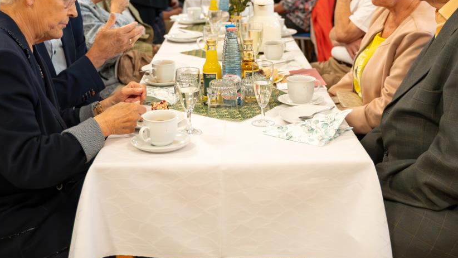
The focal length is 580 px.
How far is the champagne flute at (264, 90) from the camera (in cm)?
176.1
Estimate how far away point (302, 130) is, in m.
1.684
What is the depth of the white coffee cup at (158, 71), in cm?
227.7
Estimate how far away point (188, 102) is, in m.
1.726
